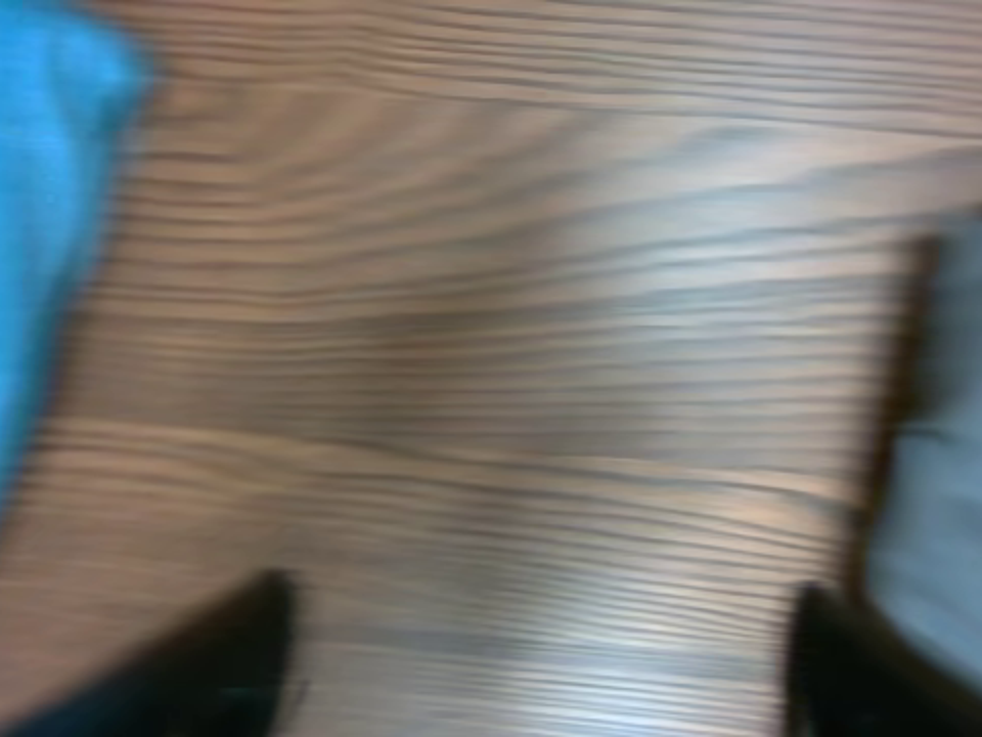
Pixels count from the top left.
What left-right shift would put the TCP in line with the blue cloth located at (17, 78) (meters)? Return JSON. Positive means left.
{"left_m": 0.162}
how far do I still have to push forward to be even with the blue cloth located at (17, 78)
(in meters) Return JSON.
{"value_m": 0.148}
